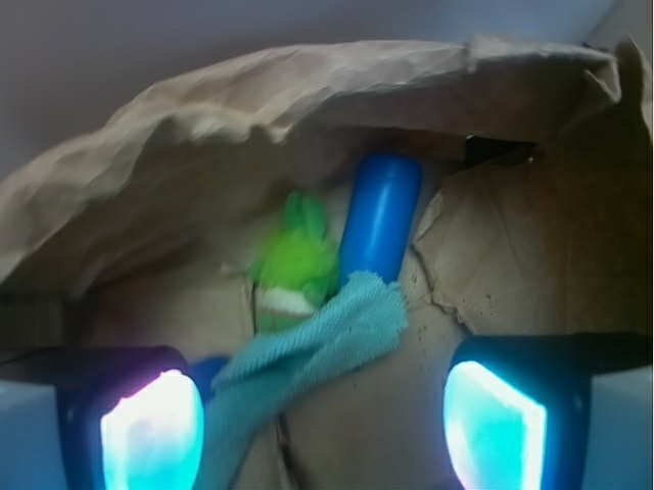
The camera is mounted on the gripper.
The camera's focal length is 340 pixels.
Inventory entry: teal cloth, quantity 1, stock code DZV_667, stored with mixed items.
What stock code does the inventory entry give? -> The stock code given is DZV_667.
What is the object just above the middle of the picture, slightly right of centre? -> It is a smooth blue cylinder that looks like a bottle or can.
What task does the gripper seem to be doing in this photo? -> Reaching in to pick up items
Checking: how far is the brown paper bag seen at 307,92 from my camera right now? -> 9.9cm
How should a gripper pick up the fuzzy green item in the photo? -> Pinch it gently around its soft body and lift it straight up.
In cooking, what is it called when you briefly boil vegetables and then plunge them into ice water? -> Blanching
